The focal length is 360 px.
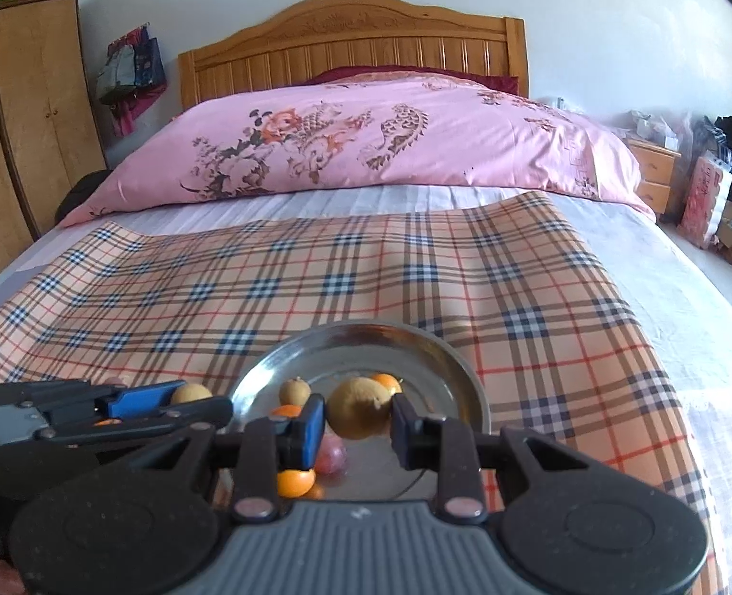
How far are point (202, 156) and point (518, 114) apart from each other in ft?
2.756

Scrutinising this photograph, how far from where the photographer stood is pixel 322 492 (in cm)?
23.3

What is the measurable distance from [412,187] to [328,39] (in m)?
1.413

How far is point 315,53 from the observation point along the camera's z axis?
1577mm

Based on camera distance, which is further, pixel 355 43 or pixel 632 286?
pixel 355 43

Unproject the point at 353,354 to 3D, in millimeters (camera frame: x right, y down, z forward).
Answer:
(-11, 52, 324)

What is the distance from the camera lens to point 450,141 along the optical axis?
751 millimetres

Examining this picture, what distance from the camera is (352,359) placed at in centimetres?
32.2

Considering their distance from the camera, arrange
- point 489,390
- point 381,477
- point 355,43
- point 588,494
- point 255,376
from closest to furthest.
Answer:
point 588,494 → point 381,477 → point 489,390 → point 255,376 → point 355,43

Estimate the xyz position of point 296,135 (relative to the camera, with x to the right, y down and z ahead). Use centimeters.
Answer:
(-15.8, -37.6, 75.5)

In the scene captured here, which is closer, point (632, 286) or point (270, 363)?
point (270, 363)

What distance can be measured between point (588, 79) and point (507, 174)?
1.523m

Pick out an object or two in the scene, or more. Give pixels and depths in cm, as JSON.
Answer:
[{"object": "pinkish fruit", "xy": [332, 454], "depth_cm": 23.5}]

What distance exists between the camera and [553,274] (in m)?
0.361

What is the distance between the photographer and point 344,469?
0.247 m

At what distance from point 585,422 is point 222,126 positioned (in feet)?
3.014

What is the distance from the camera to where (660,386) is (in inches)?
8.40

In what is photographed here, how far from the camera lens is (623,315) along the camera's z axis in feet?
0.935
